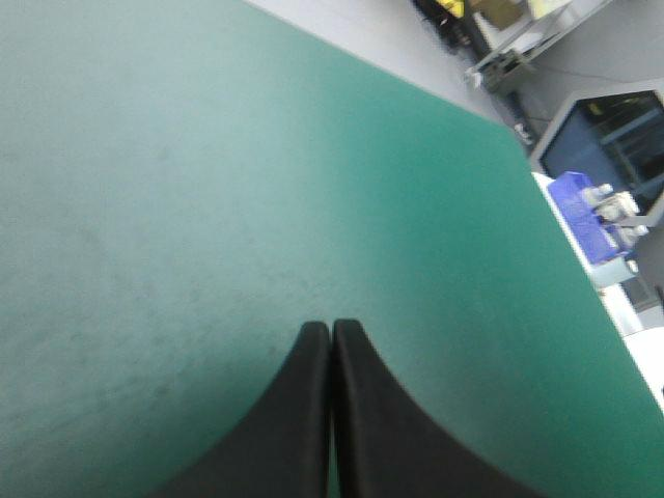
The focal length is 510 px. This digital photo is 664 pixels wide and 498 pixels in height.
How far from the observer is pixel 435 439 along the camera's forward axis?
72 mm

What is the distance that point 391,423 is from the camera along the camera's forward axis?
0.247 ft

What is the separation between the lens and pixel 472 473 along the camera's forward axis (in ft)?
0.205

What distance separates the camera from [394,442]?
0.070m

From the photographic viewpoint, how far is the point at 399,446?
6.9 centimetres

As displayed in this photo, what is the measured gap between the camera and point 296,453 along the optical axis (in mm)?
67

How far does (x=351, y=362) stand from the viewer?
0.311 ft

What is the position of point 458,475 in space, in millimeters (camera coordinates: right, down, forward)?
(16, 30, 62)

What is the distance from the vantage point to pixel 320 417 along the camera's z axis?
80mm

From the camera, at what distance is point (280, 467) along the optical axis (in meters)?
0.064

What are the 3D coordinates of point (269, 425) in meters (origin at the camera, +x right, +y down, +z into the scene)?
(-0.008, 0.030, 0.075)
